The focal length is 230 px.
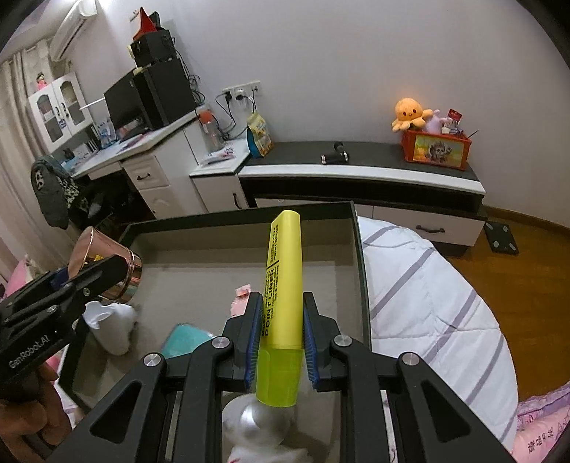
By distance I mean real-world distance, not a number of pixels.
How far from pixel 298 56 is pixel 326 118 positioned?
0.37 metres

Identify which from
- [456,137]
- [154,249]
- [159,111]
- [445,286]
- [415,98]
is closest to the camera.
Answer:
[445,286]

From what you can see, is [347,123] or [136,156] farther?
[347,123]

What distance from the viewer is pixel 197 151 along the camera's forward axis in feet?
3.86

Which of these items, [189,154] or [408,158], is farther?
[189,154]

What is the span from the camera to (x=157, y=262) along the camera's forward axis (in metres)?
0.27

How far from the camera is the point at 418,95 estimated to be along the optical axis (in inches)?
32.70

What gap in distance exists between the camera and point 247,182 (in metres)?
1.09

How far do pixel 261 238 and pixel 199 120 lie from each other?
1211mm

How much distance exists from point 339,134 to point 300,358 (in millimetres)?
1235

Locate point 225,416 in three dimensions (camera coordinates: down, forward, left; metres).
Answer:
(0.111, 0.099, 0.035)

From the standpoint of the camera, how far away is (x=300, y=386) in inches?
5.60

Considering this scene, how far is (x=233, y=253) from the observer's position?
25.3 cm

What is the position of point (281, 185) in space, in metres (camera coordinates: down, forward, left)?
(-0.216, 1.044, 0.016)

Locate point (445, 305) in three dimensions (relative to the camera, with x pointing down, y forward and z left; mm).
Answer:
(65, 160, -147)

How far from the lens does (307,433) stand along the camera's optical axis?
114 mm

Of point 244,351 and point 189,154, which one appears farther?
point 189,154

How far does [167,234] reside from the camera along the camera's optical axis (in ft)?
0.84

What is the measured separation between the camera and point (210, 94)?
3.758ft

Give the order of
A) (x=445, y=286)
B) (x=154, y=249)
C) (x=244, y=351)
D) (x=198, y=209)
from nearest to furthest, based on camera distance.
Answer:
(x=244, y=351) → (x=445, y=286) → (x=154, y=249) → (x=198, y=209)

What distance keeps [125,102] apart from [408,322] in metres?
1.82

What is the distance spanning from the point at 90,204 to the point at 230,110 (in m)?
1.30

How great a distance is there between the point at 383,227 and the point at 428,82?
1.06m
